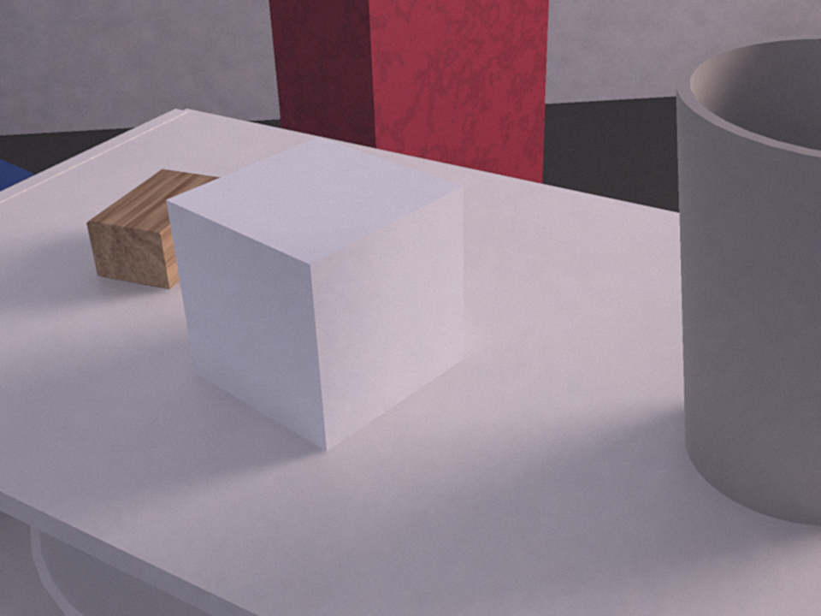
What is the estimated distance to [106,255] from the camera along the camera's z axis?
0.350 meters

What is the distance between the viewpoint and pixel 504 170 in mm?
1808

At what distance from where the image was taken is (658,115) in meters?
3.328

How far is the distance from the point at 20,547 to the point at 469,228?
231 mm

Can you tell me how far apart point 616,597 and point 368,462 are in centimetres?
7.3

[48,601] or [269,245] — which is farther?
[48,601]

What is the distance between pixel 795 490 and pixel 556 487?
5.5 centimetres

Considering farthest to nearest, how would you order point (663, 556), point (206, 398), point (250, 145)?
point (250, 145), point (206, 398), point (663, 556)

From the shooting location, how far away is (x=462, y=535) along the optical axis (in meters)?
0.245

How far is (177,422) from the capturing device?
28.6cm

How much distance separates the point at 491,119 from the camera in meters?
1.728

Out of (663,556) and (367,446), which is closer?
(663,556)

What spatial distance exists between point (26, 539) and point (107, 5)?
9.862ft

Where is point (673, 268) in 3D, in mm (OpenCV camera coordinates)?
(88, -13, 350)

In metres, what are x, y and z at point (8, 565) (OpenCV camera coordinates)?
(-0.164, 0.105, 0.429)

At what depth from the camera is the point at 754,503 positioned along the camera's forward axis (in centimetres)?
24.8

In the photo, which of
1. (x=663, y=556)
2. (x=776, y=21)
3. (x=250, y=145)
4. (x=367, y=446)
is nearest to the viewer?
(x=663, y=556)

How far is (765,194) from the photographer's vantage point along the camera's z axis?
0.202 m

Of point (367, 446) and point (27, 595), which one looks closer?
point (367, 446)

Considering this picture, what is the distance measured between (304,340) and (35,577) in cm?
22.8

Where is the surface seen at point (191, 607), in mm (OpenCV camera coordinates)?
(-83, 114, 400)

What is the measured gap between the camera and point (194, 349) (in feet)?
0.984

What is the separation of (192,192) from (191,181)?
0.093 meters
